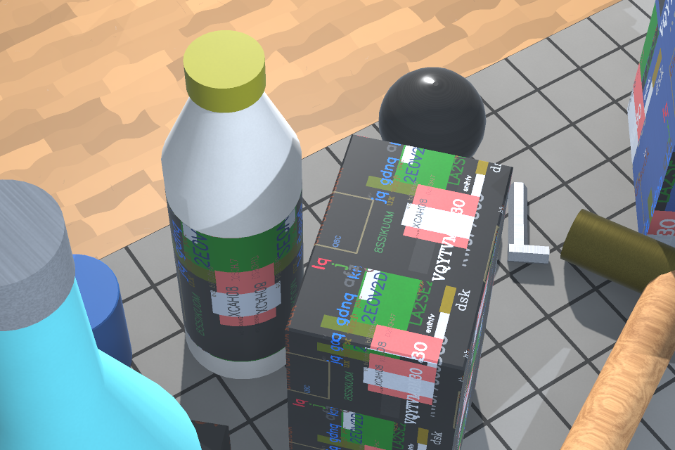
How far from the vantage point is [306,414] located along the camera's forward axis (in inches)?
19.78

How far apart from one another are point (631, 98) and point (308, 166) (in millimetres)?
174

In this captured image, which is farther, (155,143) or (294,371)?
(155,143)

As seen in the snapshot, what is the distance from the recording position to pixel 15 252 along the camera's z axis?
0.985ft

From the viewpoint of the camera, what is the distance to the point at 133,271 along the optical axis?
667mm

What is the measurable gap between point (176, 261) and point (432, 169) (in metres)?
0.137

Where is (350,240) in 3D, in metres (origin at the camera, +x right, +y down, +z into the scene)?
(0.005, 0.005, 0.484)

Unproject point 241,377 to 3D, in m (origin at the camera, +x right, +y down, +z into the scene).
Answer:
(-0.044, 0.070, 0.630)

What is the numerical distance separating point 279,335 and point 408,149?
0.139 m

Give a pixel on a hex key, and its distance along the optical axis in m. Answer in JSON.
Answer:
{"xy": [520, 230], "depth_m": 0.675}

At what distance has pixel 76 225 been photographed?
4.775 feet

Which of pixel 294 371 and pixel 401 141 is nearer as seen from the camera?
pixel 294 371

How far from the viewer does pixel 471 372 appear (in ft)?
1.731

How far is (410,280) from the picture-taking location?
474 mm

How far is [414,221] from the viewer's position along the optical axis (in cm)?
48.9

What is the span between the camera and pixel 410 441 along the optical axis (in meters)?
0.498

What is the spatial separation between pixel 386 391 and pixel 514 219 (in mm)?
223

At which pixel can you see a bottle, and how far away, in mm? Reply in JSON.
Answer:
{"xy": [234, 209], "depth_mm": 532}

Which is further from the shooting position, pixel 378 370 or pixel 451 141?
pixel 451 141
